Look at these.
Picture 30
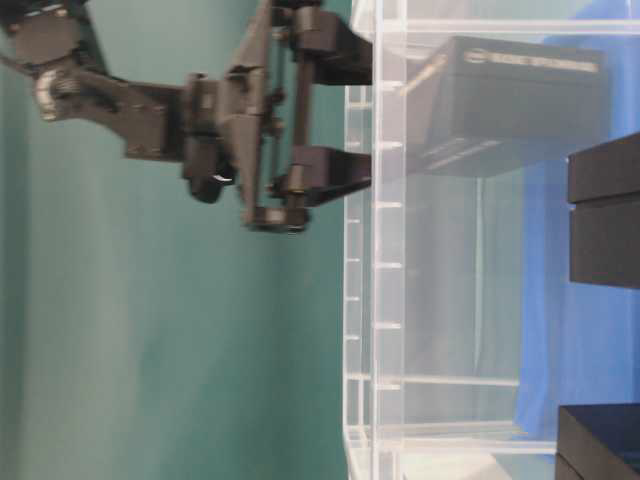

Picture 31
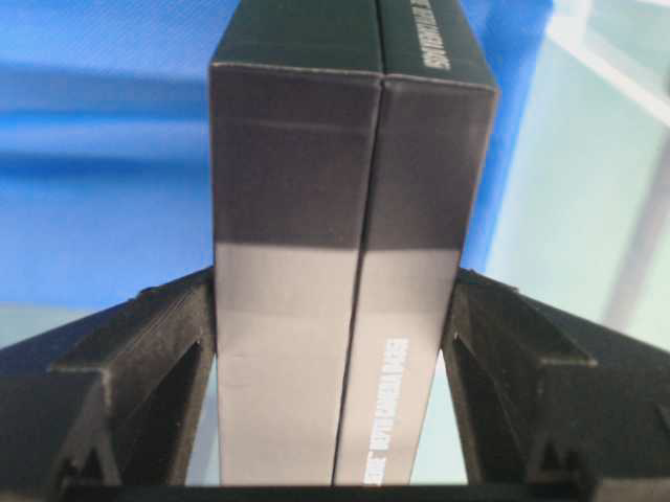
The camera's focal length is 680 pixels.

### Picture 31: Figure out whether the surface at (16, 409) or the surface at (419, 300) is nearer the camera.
The surface at (16, 409)

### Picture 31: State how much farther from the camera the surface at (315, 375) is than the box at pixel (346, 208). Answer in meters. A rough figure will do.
0.03 m

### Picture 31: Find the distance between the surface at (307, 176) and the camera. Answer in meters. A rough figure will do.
0.12 m

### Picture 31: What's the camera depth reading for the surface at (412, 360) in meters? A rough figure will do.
0.15 m

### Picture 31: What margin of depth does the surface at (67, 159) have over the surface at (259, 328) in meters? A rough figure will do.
0.10 m

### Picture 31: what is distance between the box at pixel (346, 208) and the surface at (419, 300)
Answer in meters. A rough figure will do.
0.03 m

